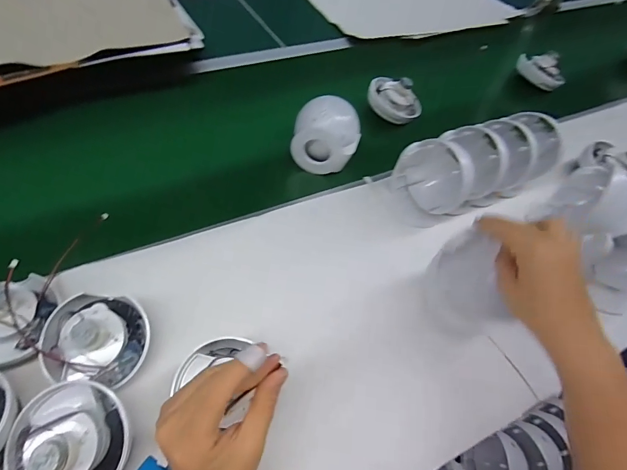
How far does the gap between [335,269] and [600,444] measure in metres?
0.386

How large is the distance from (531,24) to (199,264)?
49.27 inches

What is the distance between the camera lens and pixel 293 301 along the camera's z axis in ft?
2.059

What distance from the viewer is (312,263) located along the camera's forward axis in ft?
2.086

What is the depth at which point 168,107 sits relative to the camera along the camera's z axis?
2.518 ft

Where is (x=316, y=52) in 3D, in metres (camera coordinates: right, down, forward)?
(0.005, -0.415, 0.839)

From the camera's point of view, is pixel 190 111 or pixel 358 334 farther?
pixel 190 111

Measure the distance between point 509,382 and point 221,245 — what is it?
0.441 m

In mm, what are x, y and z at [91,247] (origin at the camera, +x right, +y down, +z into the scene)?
(-422, 23, 669)

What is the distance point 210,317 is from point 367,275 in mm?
264

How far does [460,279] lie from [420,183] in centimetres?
19.3

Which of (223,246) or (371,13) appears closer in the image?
(223,246)

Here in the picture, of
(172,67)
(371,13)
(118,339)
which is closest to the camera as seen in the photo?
(118,339)

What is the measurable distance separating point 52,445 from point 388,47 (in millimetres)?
1018

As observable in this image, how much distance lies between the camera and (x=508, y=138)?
22.80 inches

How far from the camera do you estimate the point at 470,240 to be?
0.442m

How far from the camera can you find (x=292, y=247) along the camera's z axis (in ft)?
2.085

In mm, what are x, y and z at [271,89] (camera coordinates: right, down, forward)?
(-100, -338, 850)

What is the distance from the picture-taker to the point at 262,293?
0.621m

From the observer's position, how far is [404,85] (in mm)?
704

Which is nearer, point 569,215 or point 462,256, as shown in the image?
point 462,256

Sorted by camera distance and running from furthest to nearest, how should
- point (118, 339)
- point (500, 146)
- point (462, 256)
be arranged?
1. point (500, 146)
2. point (462, 256)
3. point (118, 339)

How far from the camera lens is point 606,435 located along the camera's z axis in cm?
31.7
